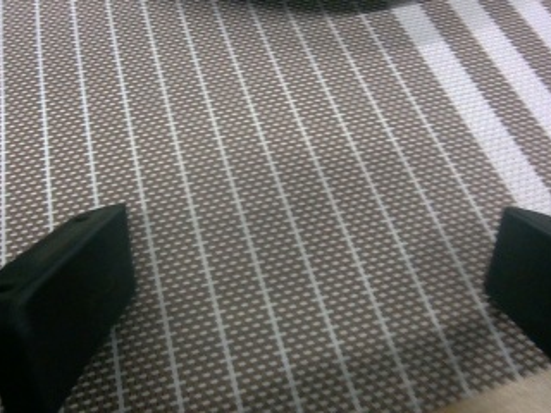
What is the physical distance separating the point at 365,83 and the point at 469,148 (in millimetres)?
39

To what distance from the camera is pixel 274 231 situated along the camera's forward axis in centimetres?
10.3

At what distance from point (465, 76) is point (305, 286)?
0.092 m

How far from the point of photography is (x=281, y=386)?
86mm

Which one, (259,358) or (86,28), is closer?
(259,358)

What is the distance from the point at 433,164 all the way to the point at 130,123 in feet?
0.310

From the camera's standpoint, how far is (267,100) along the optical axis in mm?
122

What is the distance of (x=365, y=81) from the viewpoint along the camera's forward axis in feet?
0.412

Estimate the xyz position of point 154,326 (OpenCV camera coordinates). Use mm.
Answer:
(-30, 30, 92)

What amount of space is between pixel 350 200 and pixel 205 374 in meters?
0.059

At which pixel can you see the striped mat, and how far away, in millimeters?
(272, 172), 110 millimeters

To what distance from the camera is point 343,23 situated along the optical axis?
0.138 m

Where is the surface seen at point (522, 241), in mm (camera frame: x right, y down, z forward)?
(50, 7, 76)

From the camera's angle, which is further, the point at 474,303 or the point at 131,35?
the point at 131,35

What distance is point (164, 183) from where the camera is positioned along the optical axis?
0.358 ft

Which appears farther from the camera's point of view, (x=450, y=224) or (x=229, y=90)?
(x=229, y=90)

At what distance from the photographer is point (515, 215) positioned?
7.8cm

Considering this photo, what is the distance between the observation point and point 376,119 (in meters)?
0.119
